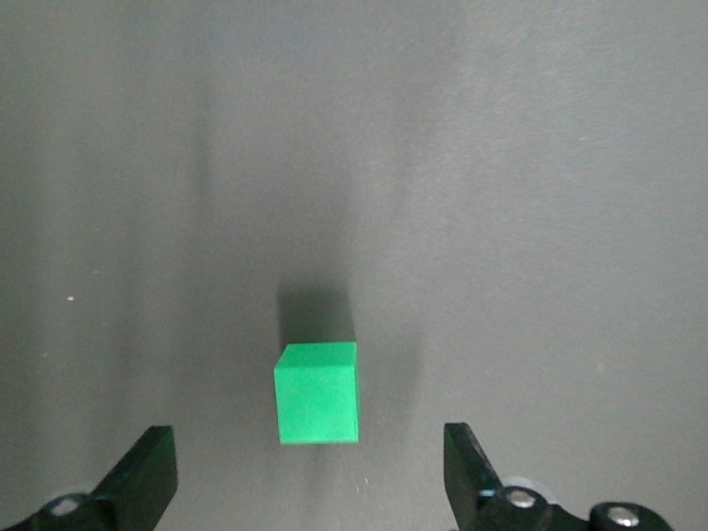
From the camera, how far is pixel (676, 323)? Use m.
0.232m
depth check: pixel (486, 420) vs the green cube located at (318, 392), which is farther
pixel (486, 420)
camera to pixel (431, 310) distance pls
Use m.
0.235m
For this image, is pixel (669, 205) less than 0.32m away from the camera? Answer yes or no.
yes
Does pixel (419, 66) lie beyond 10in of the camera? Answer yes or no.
no
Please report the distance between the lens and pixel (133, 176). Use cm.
22.7cm
